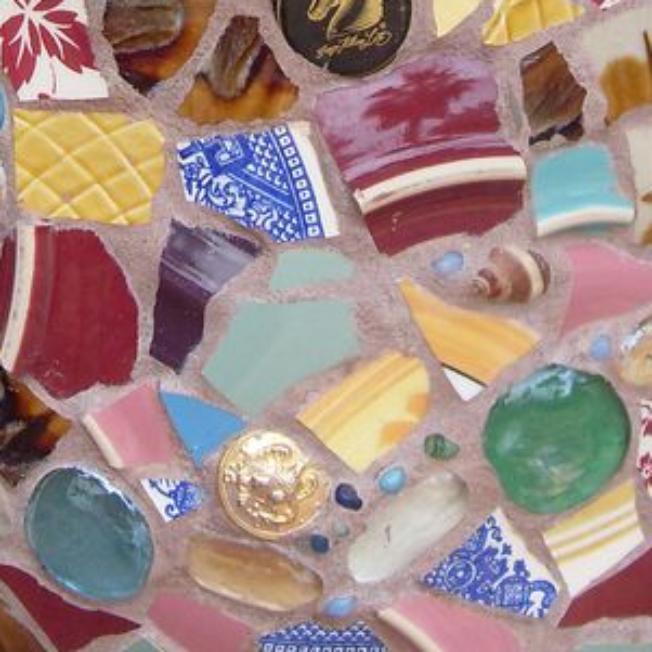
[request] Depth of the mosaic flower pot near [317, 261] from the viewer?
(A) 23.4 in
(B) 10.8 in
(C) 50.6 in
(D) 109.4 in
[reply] A
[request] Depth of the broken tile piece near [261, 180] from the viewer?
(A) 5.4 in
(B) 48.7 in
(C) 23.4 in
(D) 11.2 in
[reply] C
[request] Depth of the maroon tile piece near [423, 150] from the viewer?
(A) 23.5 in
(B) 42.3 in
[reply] A
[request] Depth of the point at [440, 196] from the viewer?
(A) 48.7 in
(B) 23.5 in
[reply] B
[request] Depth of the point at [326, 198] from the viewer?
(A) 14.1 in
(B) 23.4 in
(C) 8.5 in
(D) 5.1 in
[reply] B
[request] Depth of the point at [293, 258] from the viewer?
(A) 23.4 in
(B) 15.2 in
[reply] A
